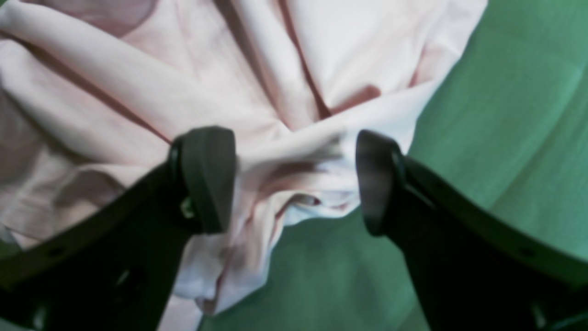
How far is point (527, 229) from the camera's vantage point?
18.8cm

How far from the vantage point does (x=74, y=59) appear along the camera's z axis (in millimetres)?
139

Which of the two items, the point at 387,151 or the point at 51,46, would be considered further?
the point at 51,46

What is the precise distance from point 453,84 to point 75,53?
0.245 m

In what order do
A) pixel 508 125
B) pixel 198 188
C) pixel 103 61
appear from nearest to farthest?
pixel 198 188
pixel 103 61
pixel 508 125

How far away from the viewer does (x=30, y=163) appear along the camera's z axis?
0.146m

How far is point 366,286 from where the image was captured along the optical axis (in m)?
0.180

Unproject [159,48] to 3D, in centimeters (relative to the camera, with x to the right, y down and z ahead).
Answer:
(-8.2, -7.1, 15.2)

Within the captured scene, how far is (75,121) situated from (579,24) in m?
0.364

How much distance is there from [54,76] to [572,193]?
1.201 ft

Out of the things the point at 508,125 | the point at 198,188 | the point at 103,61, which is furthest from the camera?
the point at 508,125

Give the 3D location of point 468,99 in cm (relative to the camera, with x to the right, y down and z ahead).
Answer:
(13.0, -5.0, 18.7)

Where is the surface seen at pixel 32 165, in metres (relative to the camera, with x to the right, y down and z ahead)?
(-0.154, 0.000, 0.146)

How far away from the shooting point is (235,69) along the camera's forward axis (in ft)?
0.537

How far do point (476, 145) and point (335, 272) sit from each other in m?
0.141

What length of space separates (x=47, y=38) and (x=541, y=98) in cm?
33.1

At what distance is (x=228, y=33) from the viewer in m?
0.174

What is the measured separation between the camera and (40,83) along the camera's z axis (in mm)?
142

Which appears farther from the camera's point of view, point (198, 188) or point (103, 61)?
point (103, 61)

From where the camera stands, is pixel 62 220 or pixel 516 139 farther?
pixel 516 139

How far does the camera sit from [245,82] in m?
0.161

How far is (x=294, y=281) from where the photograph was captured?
0.177 metres
